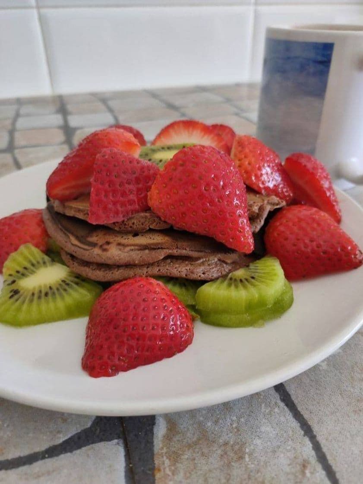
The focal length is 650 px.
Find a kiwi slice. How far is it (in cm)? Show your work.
Pixel: (253, 314)
Opposite edges: (203, 322), (293, 301)
Size in pixels = sqrt((293 - 203)**2 + (322 - 301)**2) = 92 px
True size ~ 3.4 cm
Distance from the camera = focal length * true size / size in pixels = 650 * 3.4 / 92 = 24.0 cm
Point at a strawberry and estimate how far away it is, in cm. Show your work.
Pixel: (134, 327)
Opposite edges: (81, 359), (181, 302)
Size in pixels = sqrt((181 - 81)**2 + (359 - 302)**2) = 115 px
True size ~ 4.0 cm
Distance from the camera = focal length * true size / size in pixels = 650 * 4.0 / 115 = 22.6 cm
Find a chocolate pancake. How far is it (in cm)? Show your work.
Pixel: (157, 224)
Opposite edges: (58, 212), (282, 205)
Size in pixels = sqrt((282 - 58)**2 + (212 - 205)**2) = 224 px
True size ~ 9.3 cm
Distance from the camera = focal length * true size / size in pixels = 650 * 9.3 / 224 = 27.0 cm
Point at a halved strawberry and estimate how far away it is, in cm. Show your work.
Pixel: (84, 161)
Opposite edges: (48, 194), (126, 132)
Size in pixels = sqrt((126 - 48)**2 + (194 - 132)**2) = 100 px
True size ~ 4.3 cm
Distance from the camera = focal length * true size / size in pixels = 650 * 4.3 / 100 = 27.9 cm
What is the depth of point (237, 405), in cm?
22.5
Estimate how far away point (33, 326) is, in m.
0.239
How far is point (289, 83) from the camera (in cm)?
34.4
